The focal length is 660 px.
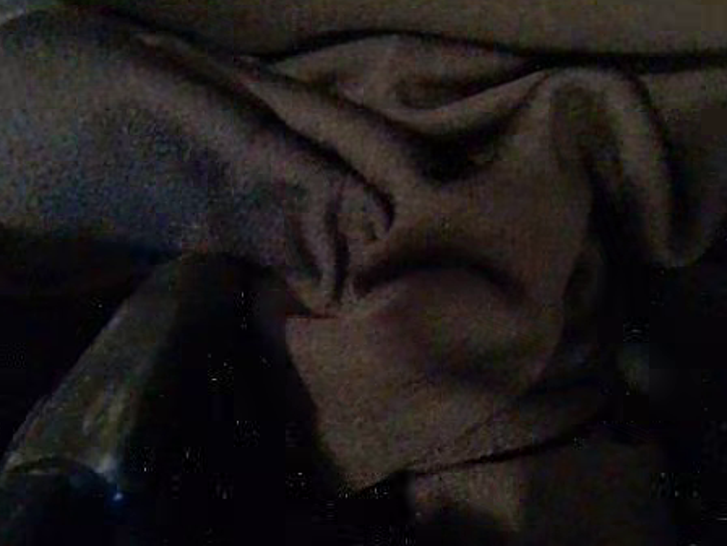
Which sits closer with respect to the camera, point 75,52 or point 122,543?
point 122,543

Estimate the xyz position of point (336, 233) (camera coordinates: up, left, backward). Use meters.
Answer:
(0.005, 0.003, -0.078)

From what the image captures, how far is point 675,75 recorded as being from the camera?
2.88 inches

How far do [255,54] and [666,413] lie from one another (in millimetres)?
66

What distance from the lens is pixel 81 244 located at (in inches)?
3.20

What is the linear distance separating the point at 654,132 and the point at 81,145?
6.4 cm

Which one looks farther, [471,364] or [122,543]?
[471,364]

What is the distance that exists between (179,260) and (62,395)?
1.9 centimetres

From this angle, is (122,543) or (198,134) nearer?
(122,543)

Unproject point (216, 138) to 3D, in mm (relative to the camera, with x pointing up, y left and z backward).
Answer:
(15, 17, -75)

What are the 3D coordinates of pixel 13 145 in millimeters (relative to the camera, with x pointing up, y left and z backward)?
(15, 41, -75)

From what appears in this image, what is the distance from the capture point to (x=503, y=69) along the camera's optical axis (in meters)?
0.075

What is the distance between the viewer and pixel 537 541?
0.256 feet

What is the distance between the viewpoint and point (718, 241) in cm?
8.2

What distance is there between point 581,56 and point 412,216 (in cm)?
2.6

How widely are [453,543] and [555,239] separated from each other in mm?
38

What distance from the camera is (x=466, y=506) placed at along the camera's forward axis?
0.080 metres

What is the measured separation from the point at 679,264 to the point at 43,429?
0.242 ft

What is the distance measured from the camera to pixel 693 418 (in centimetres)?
7.7

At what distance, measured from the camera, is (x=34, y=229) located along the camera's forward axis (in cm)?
7.9

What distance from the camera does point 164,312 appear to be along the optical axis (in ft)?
0.221
